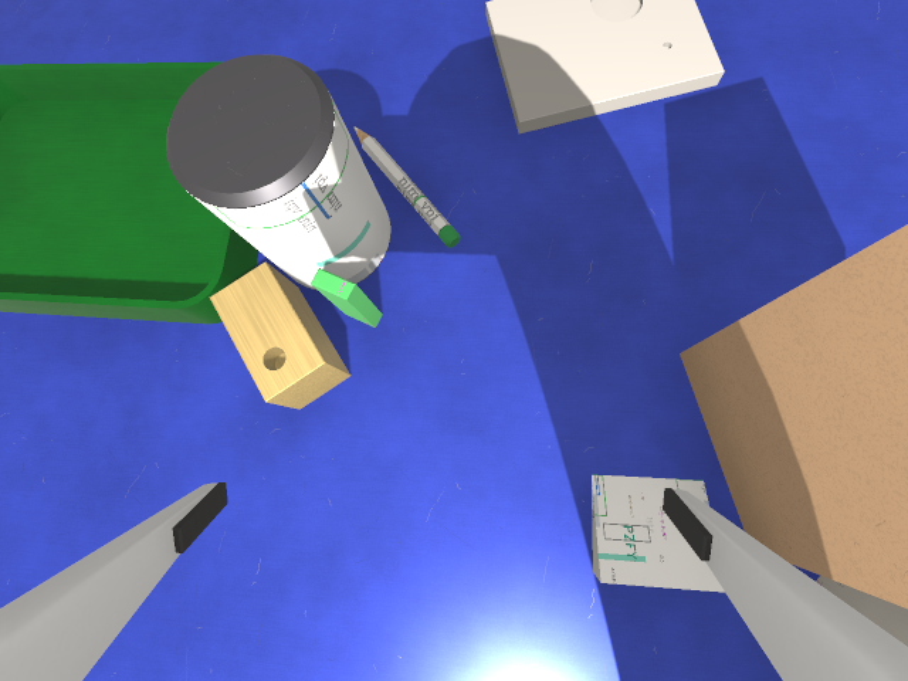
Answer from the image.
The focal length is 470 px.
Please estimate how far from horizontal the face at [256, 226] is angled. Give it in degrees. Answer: 90
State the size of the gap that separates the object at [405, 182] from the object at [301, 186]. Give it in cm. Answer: 1.3
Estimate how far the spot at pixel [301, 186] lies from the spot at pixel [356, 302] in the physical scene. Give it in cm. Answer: 6.9
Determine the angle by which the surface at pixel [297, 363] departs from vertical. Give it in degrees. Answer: 90
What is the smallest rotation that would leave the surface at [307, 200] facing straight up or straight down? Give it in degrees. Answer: 90
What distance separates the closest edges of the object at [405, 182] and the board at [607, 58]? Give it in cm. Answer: 7.4
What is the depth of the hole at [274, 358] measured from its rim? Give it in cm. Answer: 1.3
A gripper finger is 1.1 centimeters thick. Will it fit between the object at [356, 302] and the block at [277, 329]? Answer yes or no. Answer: Yes.
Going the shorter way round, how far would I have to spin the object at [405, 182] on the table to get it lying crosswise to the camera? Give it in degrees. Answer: 52
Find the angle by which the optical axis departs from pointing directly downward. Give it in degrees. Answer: 15
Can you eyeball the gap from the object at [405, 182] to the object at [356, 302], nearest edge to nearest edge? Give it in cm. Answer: 5.7
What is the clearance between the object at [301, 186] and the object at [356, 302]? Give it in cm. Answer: 0.8
